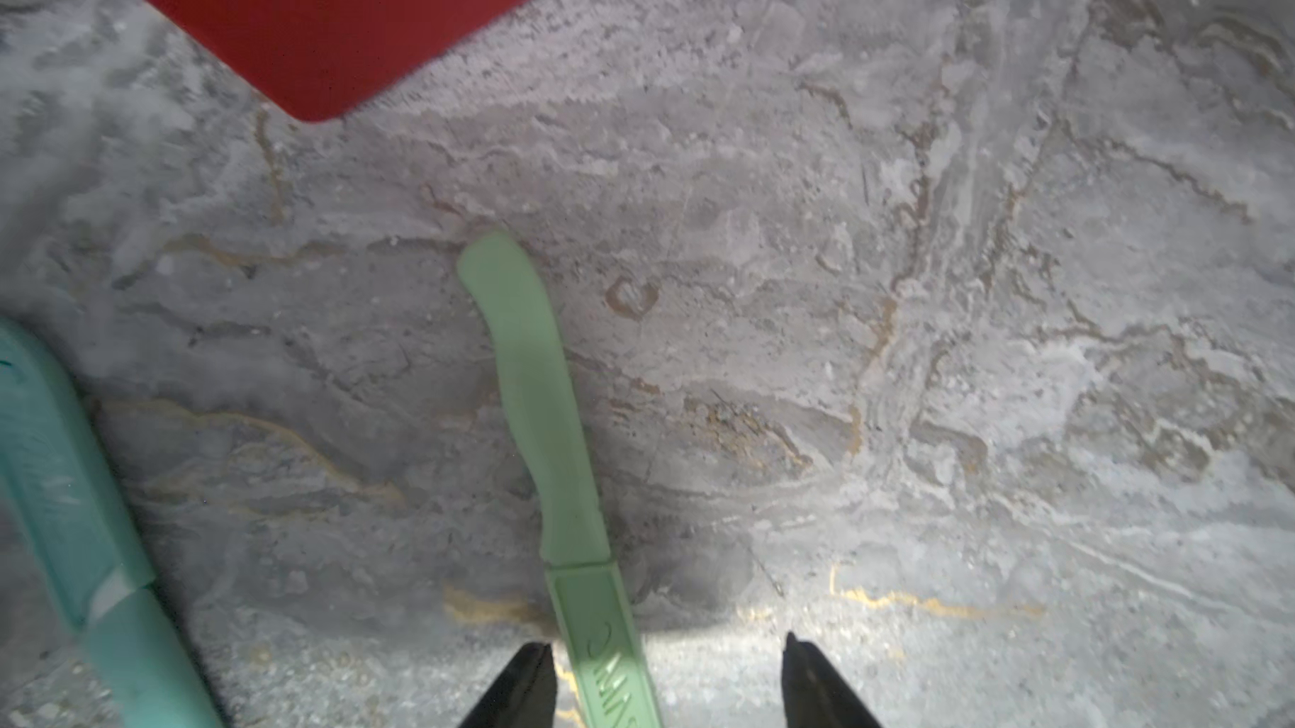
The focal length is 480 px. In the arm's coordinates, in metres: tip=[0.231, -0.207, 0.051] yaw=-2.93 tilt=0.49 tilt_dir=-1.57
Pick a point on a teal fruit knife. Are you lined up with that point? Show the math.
Teal fruit knife: pixel (498, 275)
Where the gripper would land: (654, 589)
Gap right in the image ~ -0.043 m
Gap up in the image ~ 0.084 m
Image right, in the arm's axes = (cos(yaw), sin(yaw)) = (cos(-2.93), sin(-2.93)) = (-0.978, -0.210)
Image up, in the arm's axes = (-sin(yaw), cos(yaw)) = (0.210, -0.978)
Move = gap right * image right + gap up * image up = -0.043 * (-0.978, -0.210) + 0.084 * (0.210, -0.978) = (0.060, -0.073) m
Goal = tip + move = (0.231, -0.207) + (0.060, -0.073) = (0.291, -0.280) m
Distance to move = sqrt(0.060**2 + (-0.073)**2) = 0.094 m
Lined up (within 0.02 m)? 0.094 >= 0.02, so no
